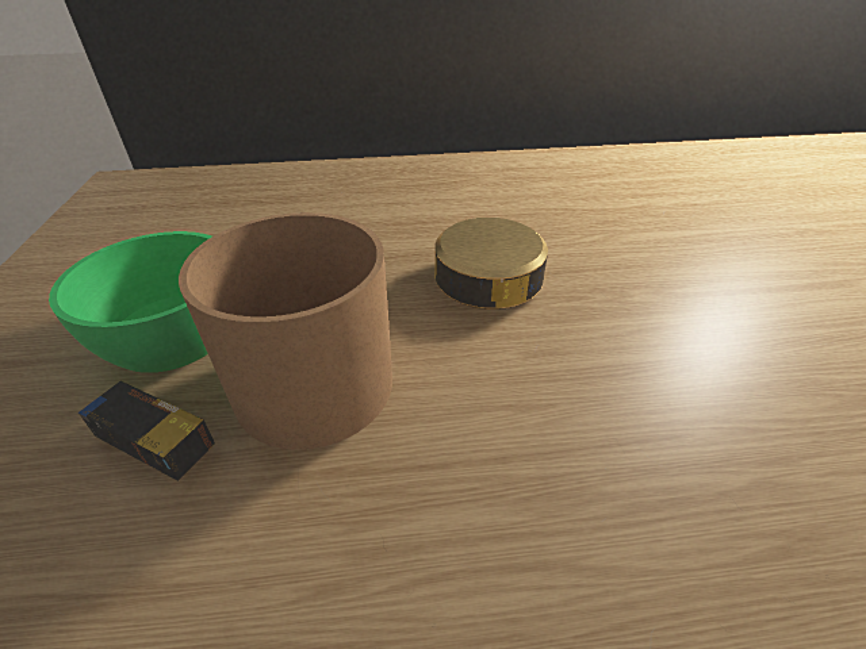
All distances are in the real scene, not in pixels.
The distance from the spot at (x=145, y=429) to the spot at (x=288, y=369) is 9 centimetres.
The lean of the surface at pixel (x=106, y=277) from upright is 9°.
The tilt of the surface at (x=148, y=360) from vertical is 20°.
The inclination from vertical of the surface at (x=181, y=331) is 8°.
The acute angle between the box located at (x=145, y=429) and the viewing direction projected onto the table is 63°.
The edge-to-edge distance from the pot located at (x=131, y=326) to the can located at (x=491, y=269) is 14 centimetres.
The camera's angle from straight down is 50°.
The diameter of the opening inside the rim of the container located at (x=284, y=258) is 9 centimetres.
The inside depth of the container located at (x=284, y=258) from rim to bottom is 9 centimetres.
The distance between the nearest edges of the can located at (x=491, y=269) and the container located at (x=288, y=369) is 7 centimetres.
